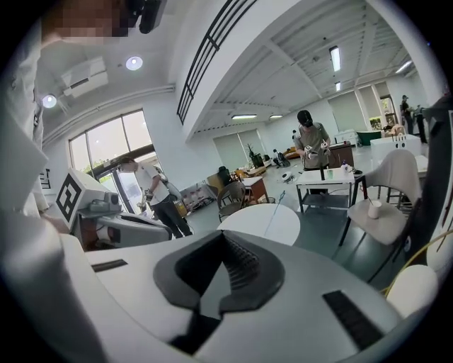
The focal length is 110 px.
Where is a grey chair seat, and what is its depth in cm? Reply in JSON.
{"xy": [231, 208], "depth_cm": 161.7}
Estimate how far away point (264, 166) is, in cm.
511.5
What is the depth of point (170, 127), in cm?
381.9
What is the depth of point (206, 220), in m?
2.569
